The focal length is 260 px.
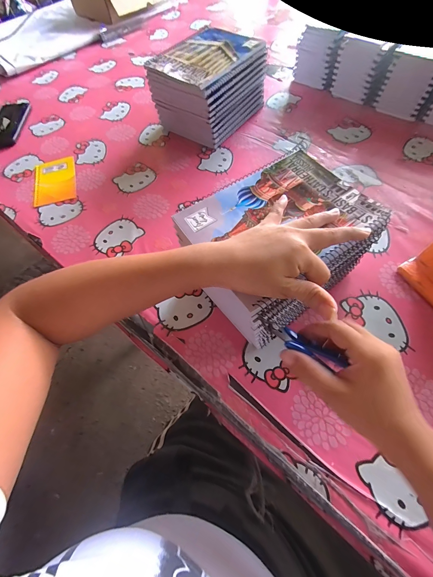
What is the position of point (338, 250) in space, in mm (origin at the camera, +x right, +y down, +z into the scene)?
(126, -39, 268)

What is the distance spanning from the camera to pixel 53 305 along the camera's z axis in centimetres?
23.5

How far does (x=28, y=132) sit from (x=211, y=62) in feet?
1.504

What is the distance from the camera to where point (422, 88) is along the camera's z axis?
0.501 metres

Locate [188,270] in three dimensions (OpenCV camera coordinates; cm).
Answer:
(-2.4, -1.6, 22.8)

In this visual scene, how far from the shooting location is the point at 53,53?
80.1 cm

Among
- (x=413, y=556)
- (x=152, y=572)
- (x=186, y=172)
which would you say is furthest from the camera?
(x=186, y=172)

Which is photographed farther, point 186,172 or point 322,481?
point 186,172

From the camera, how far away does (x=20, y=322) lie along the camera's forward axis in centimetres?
22.7

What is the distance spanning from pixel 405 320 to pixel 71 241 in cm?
53.2

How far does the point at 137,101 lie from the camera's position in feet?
2.163

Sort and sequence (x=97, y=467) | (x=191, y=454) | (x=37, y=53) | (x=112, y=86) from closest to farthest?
1. (x=191, y=454)
2. (x=112, y=86)
3. (x=37, y=53)
4. (x=97, y=467)

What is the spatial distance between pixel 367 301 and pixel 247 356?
0.620 ft

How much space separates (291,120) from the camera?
572 mm

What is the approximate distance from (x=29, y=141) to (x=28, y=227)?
279 mm

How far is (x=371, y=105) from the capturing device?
579mm

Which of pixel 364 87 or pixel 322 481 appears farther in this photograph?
pixel 364 87

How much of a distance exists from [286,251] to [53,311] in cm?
21.5

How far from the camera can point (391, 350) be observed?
0.217 m

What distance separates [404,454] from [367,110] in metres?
0.672

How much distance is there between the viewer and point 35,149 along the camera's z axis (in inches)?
22.98

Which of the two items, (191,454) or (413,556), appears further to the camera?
(191,454)

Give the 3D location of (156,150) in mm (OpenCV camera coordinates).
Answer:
(-130, -297, 560)
